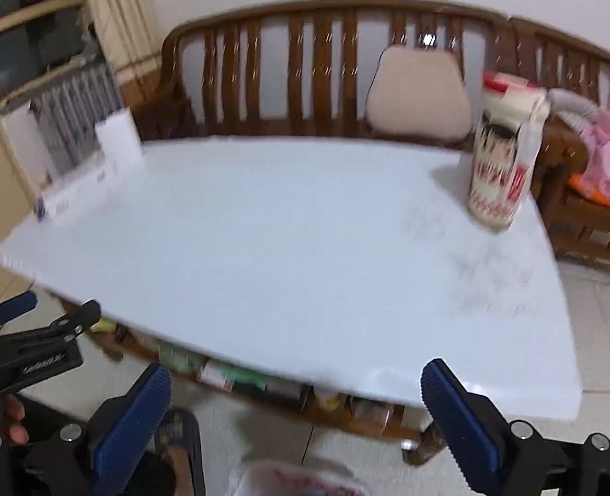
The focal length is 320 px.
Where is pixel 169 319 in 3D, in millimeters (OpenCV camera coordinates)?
(-150, 76, 326)

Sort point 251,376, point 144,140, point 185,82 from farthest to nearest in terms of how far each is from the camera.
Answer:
point 185,82 → point 144,140 → point 251,376

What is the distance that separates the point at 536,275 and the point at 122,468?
1.342 feet

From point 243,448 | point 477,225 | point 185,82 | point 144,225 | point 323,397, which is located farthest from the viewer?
point 185,82

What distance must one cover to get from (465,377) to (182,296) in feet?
1.011

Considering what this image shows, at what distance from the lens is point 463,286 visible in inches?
12.31

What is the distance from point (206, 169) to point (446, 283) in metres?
0.474

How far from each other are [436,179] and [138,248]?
1.536 feet

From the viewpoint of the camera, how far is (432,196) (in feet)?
1.446

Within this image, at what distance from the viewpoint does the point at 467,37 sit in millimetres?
1044

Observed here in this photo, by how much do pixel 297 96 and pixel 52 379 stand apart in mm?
1538

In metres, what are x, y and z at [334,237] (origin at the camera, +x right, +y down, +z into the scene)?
(0.036, -0.014, 0.394)

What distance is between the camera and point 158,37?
1345mm

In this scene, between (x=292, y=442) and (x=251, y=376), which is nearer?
(x=251, y=376)

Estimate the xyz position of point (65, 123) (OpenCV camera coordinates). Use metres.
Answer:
(-1.028, -0.572, 1.034)

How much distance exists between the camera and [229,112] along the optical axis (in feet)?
4.918

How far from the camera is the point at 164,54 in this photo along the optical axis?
1352 millimetres

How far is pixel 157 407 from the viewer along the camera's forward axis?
9.0 centimetres

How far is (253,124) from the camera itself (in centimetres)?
142.9

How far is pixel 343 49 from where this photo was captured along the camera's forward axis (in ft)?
3.966

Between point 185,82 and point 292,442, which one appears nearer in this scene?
point 292,442

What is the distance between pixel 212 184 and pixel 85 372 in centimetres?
82.2

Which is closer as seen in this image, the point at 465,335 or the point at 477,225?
the point at 465,335
